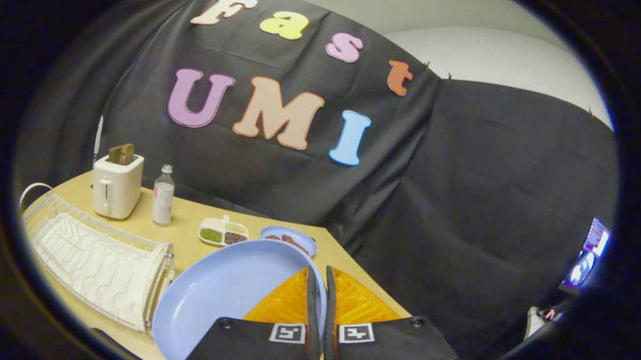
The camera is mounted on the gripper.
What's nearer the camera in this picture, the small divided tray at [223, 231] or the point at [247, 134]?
the small divided tray at [223, 231]

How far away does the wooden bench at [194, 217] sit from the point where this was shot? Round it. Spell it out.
fifty-eight centimetres

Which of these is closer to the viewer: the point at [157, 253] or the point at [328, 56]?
the point at [157, 253]

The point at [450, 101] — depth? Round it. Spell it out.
ninety-nine centimetres

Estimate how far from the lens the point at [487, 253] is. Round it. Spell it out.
fifty-nine centimetres

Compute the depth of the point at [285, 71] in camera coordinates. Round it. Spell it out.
eighty-two centimetres

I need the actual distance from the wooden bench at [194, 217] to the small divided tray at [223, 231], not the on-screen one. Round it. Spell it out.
thirteen centimetres

